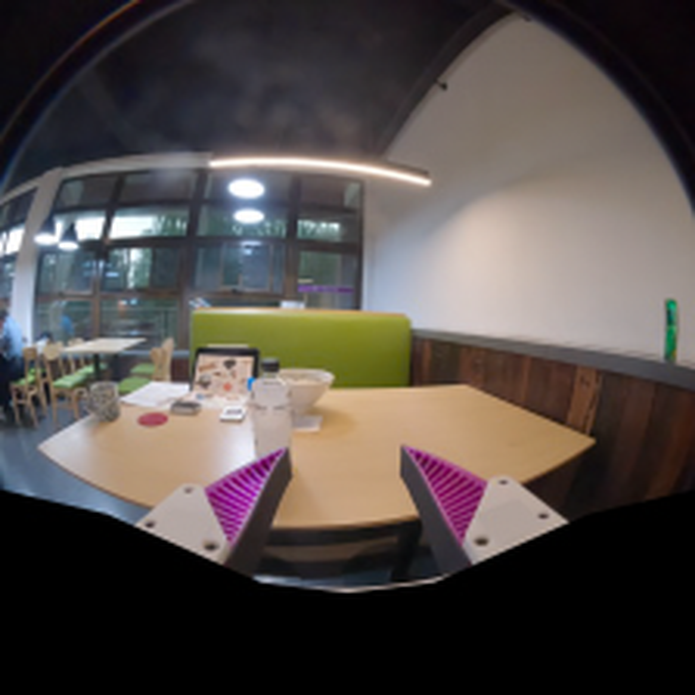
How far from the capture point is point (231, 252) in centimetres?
306.4

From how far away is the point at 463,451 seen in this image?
508 millimetres

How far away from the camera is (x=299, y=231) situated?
3301mm

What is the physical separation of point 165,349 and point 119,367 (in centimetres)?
150.0

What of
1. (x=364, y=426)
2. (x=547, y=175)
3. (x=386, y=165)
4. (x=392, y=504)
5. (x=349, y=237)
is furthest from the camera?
(x=349, y=237)

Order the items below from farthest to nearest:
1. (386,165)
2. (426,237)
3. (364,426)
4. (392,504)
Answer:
(426,237) > (386,165) > (364,426) > (392,504)

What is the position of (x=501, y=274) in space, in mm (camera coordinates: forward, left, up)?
(1268, -823, 387)

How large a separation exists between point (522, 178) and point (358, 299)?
2.819 m

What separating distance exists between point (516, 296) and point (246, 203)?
328.8 centimetres

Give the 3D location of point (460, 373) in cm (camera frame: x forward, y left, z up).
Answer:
(117.7, -51.5, -12.9)

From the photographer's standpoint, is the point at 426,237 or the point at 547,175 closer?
the point at 547,175

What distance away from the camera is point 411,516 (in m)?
0.308

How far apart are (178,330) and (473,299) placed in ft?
10.703

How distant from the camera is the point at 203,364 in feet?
2.878

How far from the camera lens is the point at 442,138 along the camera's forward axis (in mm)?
1575

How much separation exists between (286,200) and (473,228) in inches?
103.79

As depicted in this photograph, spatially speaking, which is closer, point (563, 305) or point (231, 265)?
point (563, 305)

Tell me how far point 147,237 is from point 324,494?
382.3 centimetres

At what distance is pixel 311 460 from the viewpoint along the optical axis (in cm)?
46.7

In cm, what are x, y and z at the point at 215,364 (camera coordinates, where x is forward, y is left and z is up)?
(88.8, 47.8, -6.6)

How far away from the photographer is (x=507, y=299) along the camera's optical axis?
1.239 m

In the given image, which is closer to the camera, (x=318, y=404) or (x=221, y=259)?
(x=318, y=404)

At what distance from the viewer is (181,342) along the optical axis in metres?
2.974
